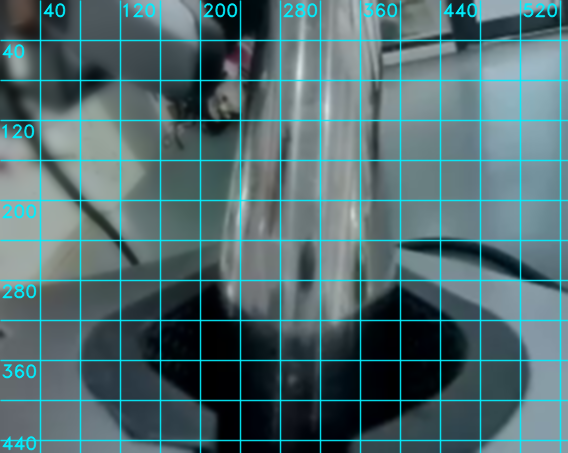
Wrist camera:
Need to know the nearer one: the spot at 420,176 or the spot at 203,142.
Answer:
The spot at 420,176 is nearer the lens.
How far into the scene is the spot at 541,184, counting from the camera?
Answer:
94 cm or so.
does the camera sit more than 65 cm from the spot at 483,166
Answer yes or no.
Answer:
yes
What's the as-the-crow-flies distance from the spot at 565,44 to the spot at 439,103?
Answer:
Looks like 97 cm.
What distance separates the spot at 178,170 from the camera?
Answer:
That's 200 cm.
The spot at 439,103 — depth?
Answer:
The spot at 439,103 sits about 145 cm away.
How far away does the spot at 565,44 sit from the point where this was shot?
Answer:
Maybe 127 cm.
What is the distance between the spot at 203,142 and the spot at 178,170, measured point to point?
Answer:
Around 28 cm, point to point.
